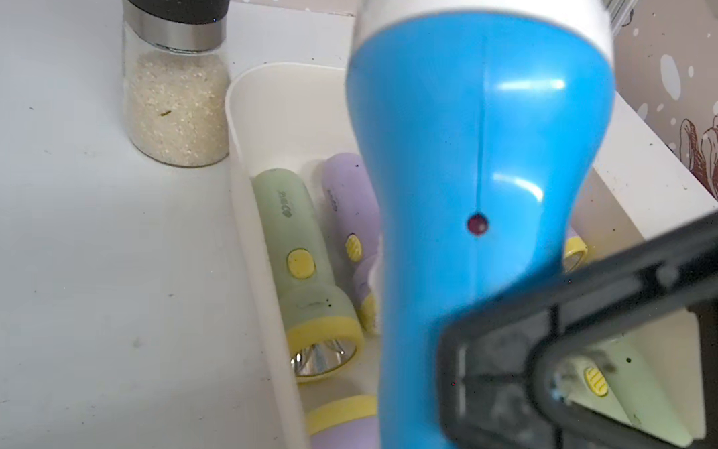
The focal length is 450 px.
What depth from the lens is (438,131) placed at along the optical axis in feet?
0.202

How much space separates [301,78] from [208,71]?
0.052 metres

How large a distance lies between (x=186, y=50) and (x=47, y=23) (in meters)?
0.172

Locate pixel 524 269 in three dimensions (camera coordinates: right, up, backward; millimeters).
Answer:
(23, -6, -59)

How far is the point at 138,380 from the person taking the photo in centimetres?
23.9

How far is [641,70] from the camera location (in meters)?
0.668

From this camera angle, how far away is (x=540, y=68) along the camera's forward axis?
0.059 meters

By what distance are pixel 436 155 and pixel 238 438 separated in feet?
0.689

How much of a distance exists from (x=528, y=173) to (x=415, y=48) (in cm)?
2.2

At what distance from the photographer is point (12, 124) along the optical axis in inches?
12.86

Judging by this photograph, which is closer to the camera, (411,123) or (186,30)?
(411,123)

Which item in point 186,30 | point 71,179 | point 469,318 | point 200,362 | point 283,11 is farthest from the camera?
point 283,11

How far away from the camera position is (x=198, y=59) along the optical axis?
29.3 cm

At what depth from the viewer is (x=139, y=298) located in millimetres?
268

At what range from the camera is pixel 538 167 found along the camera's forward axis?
60 mm

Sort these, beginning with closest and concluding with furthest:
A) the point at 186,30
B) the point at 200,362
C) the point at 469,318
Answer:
the point at 469,318 < the point at 200,362 < the point at 186,30

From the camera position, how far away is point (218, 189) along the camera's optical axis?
33.0 centimetres

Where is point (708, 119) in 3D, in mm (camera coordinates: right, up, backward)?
(501, 146, -579)

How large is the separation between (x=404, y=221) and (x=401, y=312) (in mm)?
12

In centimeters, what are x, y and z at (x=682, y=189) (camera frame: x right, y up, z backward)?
(40.5, 4.4, -50.4)

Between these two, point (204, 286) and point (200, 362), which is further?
point (204, 286)

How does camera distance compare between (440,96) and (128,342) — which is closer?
(440,96)

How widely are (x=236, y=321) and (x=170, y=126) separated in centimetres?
12.0
